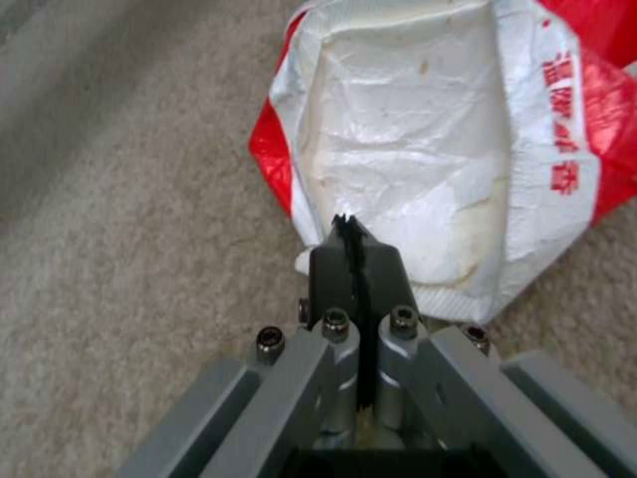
**Distance of the spot at pixel (192, 164) from the lens? Report lengths in inches.**
Approximately 6.5in

**Where along the depth axis is the spot at pixel (300, 256), counting from the camera? Report lengths in inches.**
Approximately 5.1in

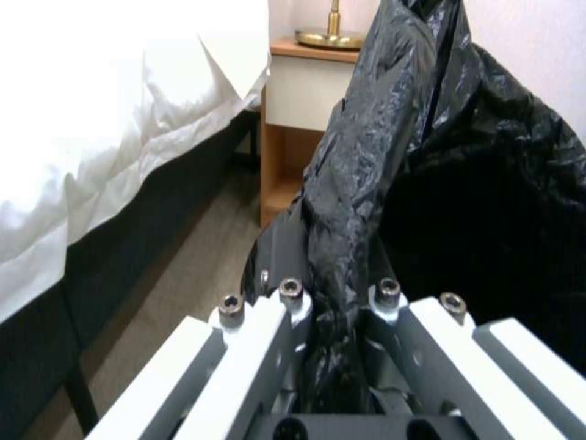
**Distance of the spot at pixel (133, 351) from the lens? Report lengths in inches.**
Approximately 26.6in

**Where along the depth axis is the spot at pixel (403, 30), counting from the camera? Report lengths in inches.**
Approximately 4.7in

